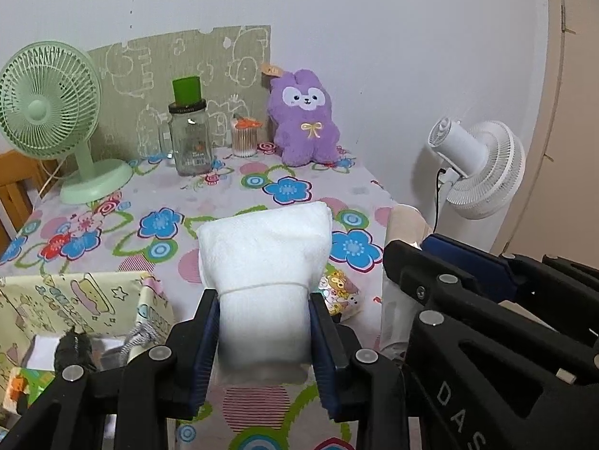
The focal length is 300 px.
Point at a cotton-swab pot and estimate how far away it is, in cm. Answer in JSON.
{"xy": [245, 136], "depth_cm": 60.4}
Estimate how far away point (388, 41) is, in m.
0.588
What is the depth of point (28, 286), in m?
0.211
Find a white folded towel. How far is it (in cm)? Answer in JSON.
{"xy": [264, 242], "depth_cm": 12.3}
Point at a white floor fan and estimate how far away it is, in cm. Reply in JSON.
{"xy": [482, 170], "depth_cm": 59.0}
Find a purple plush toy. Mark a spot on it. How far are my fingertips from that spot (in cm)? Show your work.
Where the fingertips would meet: at (259, 299), depth ≈ 13.1 cm
Purple plush toy: at (303, 118), depth ≈ 55.7 cm
Ahead = object depth − fingertip depth = 55.7 − 13.1 = 42.6 cm
Right of the fingertips ≈ 8.5 cm
Down from the fingertips ≈ -24.3 cm
Distance = √(ahead² + right² + down²) = √(42.6² + 8.5² + (-24.3)²) = 49.8 cm
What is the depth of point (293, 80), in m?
0.588
